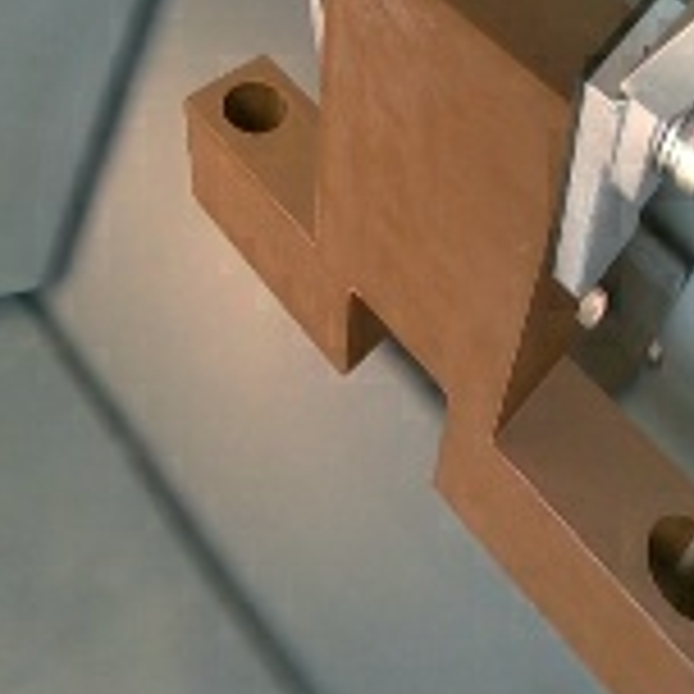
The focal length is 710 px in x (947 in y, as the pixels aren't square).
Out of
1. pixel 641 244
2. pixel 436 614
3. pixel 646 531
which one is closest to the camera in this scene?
pixel 646 531

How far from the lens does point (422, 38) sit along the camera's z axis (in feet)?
0.422

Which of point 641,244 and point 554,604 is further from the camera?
point 641,244

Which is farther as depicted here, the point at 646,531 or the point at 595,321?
the point at 595,321

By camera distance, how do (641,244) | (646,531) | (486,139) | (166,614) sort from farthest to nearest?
(166,614) → (641,244) → (646,531) → (486,139)

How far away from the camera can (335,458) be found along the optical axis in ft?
1.104

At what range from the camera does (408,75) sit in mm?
135

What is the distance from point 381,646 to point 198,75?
8.79 inches

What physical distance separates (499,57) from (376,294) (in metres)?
0.066

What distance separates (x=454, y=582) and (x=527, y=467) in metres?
0.163

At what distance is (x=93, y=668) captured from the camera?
1.184 ft

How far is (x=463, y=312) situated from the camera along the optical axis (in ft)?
0.496

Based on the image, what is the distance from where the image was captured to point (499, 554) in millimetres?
176

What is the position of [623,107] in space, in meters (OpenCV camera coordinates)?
(0.040, -0.026, 0.098)

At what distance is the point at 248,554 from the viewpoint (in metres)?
0.370

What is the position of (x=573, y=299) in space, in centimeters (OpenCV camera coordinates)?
(5.1, -0.8, 15.7)

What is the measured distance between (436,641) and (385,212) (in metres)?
0.203

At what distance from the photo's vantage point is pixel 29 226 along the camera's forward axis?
403 millimetres

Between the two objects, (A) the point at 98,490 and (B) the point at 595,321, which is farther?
(A) the point at 98,490

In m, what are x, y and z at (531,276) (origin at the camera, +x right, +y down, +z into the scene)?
(0.035, -0.010, 0.131)

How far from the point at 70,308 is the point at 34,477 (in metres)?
0.072

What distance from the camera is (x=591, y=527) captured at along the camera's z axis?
152 millimetres
